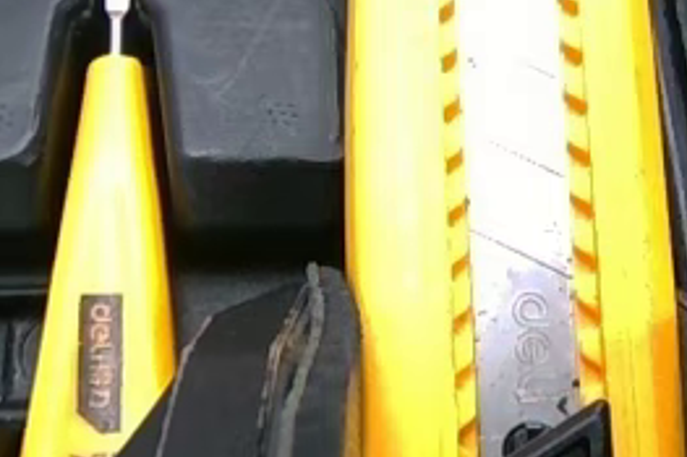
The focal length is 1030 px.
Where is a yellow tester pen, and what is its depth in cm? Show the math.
Pixel: (105, 322)
Endpoints: (49, 294), (168, 314)
Size in the image = sqrt((168 - 49)**2 + (314 - 294)**2) = 121 px
Real size ~ 1.3 cm
Depth = focal length * real size / size in the image = 1030 * 1.3 / 121 = 11.1 cm
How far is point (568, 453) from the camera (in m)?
0.087
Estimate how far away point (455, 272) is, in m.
0.093
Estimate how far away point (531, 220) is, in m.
0.094
